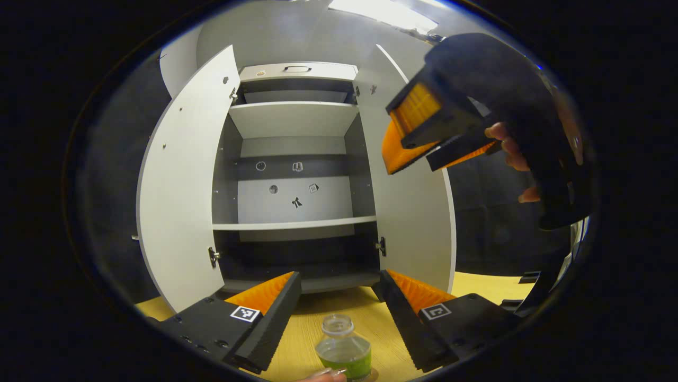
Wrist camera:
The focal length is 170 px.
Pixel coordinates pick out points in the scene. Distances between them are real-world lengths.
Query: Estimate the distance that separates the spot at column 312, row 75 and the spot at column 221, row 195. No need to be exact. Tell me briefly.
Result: ~63cm
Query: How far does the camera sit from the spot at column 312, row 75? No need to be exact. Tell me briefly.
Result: I'd say 53cm.
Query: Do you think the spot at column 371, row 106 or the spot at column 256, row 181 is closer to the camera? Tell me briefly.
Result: The nearer one is the spot at column 371, row 106.
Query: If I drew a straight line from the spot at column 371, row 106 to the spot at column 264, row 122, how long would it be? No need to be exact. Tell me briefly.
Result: The distance is about 43cm.
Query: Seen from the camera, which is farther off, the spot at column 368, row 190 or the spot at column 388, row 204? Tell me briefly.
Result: That would be the spot at column 368, row 190.
